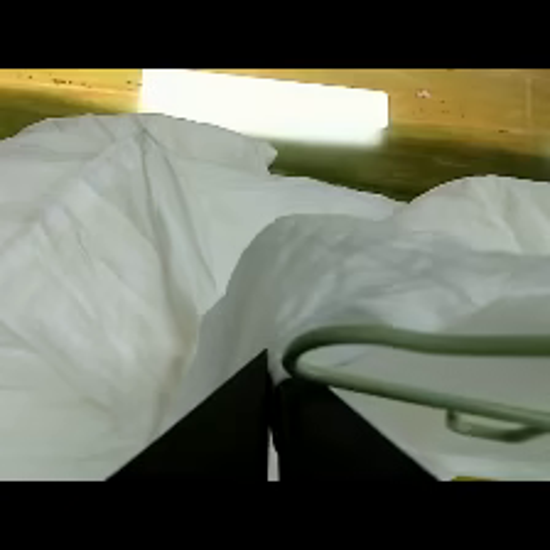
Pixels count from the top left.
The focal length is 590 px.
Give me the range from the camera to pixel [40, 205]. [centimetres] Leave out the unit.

33.8

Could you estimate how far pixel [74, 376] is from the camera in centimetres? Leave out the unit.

34.0

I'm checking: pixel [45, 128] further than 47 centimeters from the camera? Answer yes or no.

no

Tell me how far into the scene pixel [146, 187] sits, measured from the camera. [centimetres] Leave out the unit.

34.5

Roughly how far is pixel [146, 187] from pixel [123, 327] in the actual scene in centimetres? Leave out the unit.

8.3

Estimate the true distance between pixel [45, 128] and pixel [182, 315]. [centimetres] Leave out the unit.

14.8

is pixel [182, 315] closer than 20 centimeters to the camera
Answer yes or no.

no

